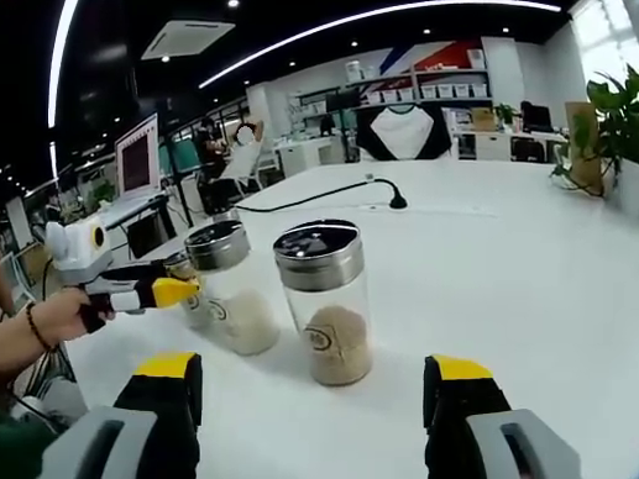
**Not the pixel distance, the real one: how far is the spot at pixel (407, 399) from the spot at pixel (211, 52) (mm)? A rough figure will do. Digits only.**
4847

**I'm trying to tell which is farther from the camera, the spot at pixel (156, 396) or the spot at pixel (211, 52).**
spot at pixel (211, 52)

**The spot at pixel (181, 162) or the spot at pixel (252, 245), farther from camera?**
spot at pixel (181, 162)

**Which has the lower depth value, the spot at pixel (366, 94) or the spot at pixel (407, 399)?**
spot at pixel (407, 399)

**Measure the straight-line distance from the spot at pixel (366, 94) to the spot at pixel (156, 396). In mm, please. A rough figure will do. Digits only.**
5547

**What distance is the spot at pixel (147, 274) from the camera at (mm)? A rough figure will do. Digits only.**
263

